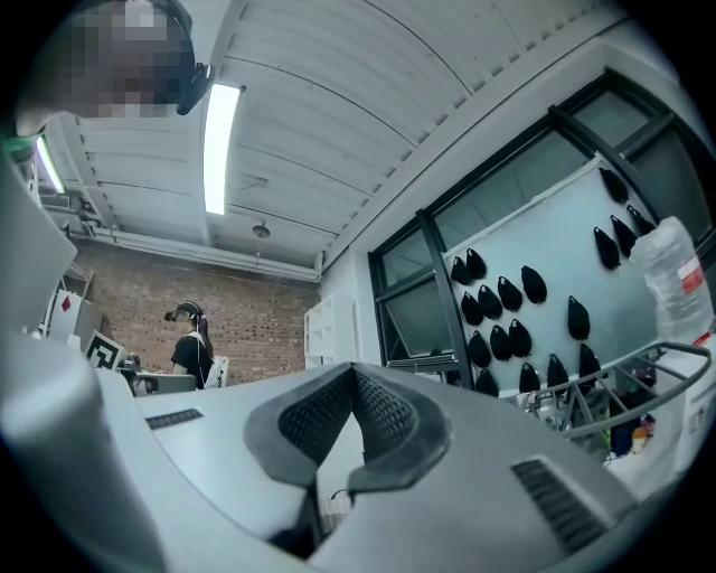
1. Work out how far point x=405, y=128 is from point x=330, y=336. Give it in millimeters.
roughly 2251 mm
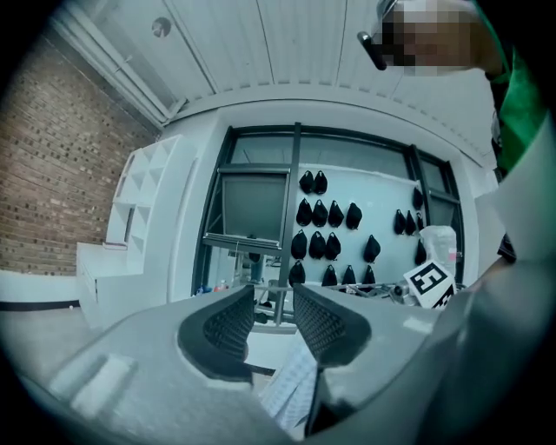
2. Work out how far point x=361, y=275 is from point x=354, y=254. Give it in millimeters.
roughly 236 mm
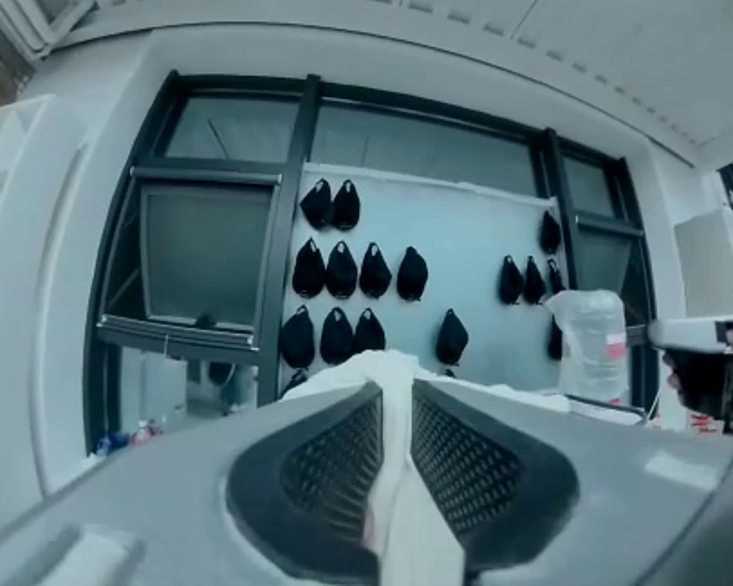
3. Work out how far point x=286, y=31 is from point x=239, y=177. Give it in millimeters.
roughly 854 mm
